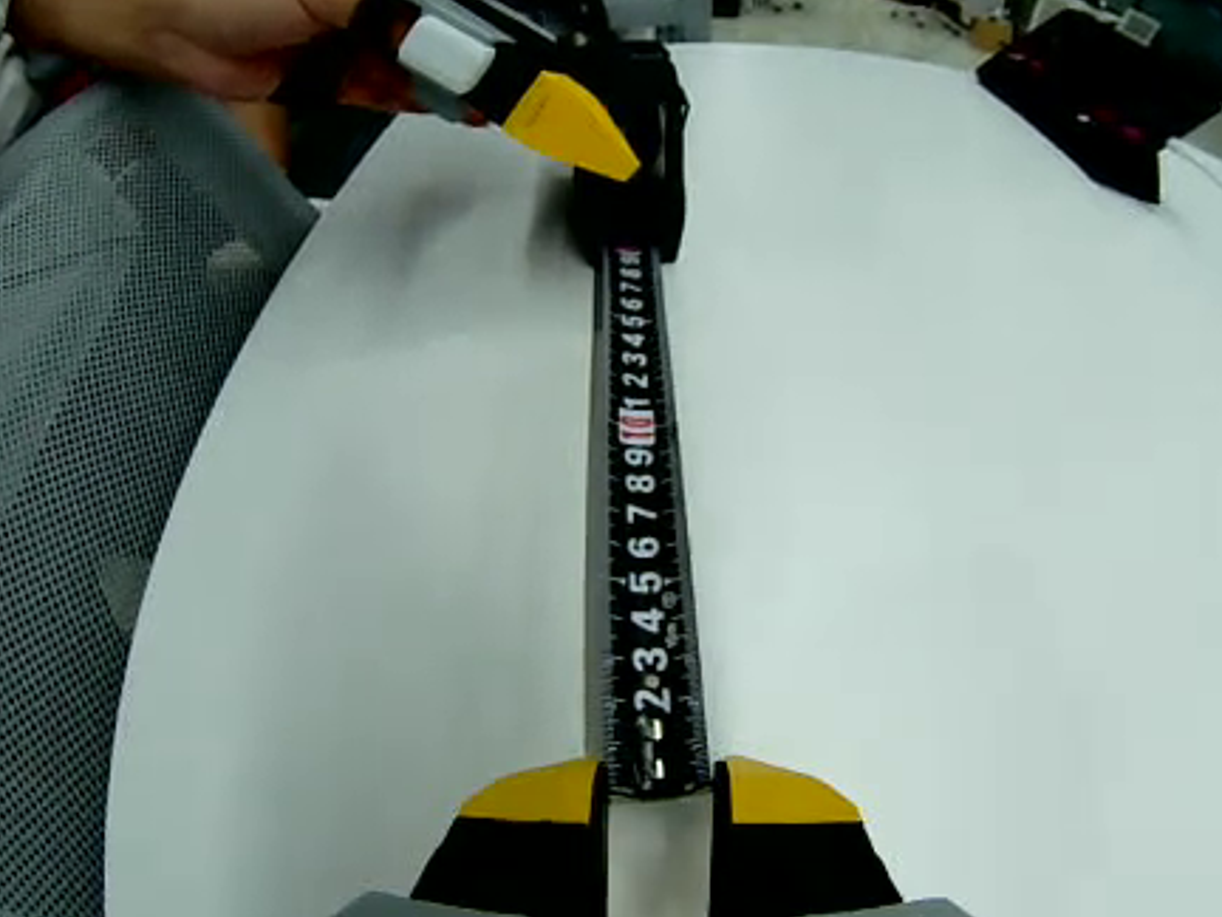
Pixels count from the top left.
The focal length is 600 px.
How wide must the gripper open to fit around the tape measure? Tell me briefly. Approximately 2.5 cm.
